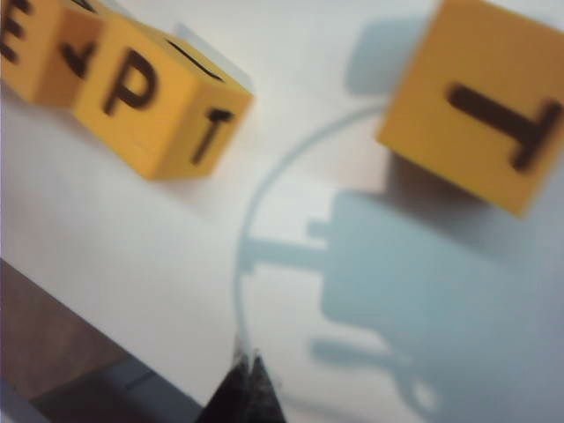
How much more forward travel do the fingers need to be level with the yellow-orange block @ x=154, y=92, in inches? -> 4.1 in
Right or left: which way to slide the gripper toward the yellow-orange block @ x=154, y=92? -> left
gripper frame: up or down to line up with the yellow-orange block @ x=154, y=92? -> up
